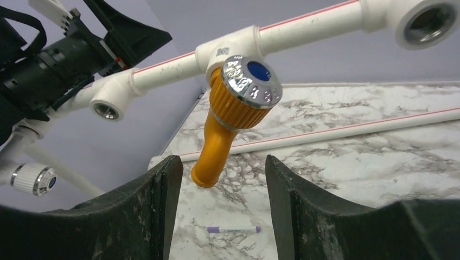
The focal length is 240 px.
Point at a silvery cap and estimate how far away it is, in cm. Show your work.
Location: (33, 180)
Edge pixels: (29, 193), (37, 163)
Apparent size = sqrt((37 - 29)^2 + (193 - 163)^2) = 31 px
Physical size: about 3.6 cm
Distance from the camera = focal length * physical size / apparent size = 240 * 3.6 / 31 = 27.9 cm
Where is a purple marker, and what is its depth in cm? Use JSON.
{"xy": [233, 230], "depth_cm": 50.9}
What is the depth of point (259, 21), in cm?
65.6
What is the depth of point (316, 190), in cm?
9.0
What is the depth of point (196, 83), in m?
0.990
